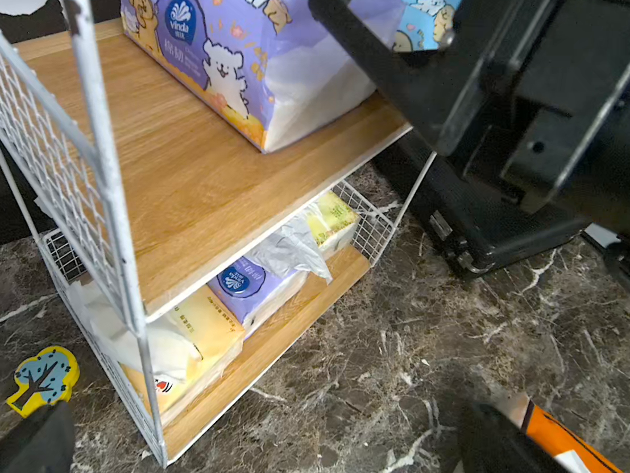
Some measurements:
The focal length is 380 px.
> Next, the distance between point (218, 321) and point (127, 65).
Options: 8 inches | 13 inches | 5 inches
8 inches
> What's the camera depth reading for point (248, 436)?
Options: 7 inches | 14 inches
14 inches
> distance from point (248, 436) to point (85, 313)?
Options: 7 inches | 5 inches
7 inches
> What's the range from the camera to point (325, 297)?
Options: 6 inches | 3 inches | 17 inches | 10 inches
17 inches
